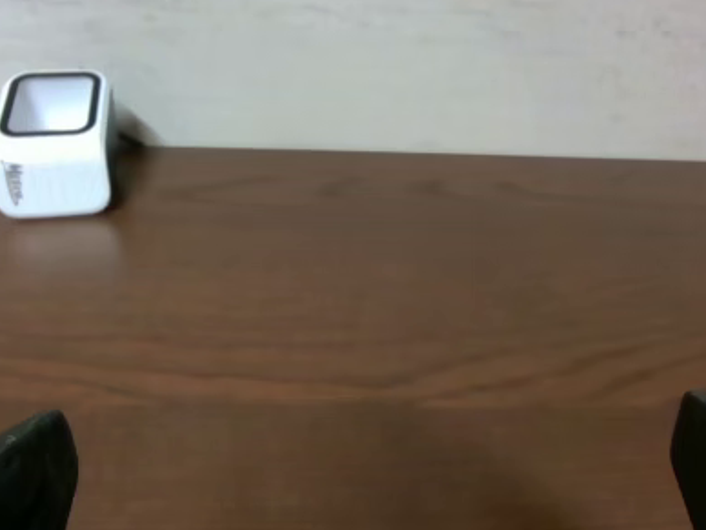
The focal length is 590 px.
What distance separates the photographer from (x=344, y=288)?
0.408 meters

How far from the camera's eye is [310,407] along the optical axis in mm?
318

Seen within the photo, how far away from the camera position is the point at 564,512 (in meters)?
0.270

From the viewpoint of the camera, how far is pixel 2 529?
3.18 inches

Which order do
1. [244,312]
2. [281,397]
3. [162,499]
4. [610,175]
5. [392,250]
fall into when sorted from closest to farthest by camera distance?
[162,499] → [281,397] → [244,312] → [392,250] → [610,175]

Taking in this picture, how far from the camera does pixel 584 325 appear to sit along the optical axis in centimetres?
38.1

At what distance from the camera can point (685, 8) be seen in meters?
0.530

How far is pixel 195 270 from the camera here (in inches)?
16.65

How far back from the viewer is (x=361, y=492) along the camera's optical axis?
10.89 inches

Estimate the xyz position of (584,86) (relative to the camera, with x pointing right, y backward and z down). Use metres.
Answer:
(0.230, -0.571, -0.177)

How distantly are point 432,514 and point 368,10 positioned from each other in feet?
1.441

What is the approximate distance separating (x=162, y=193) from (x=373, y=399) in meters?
0.296

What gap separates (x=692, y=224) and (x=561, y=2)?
232 mm

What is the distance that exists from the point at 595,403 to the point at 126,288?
0.303m

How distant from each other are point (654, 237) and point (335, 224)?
260mm

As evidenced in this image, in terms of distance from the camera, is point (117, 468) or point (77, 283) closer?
point (117, 468)

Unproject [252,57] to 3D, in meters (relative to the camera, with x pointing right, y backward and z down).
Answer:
(-0.097, -0.560, -0.200)

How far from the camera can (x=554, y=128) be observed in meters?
0.595

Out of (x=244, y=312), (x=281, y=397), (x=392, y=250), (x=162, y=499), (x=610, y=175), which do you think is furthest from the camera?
(x=610, y=175)

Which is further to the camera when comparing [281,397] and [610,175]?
[610,175]

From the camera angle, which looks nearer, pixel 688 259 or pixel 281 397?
pixel 281 397

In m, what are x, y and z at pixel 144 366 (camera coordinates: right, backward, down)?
(-0.118, -0.341, 0.058)

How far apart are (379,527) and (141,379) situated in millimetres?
156
